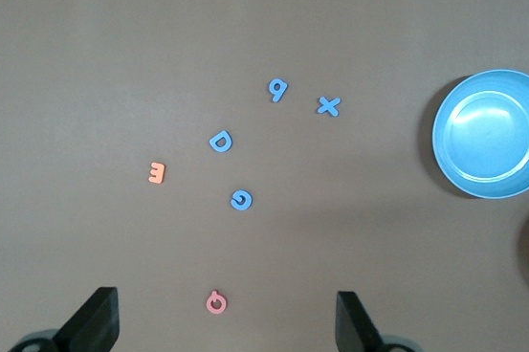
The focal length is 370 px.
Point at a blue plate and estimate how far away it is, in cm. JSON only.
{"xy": [493, 128], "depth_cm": 58.2}
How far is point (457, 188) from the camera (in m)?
0.60
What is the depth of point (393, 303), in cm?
61.5
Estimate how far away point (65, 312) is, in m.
0.63
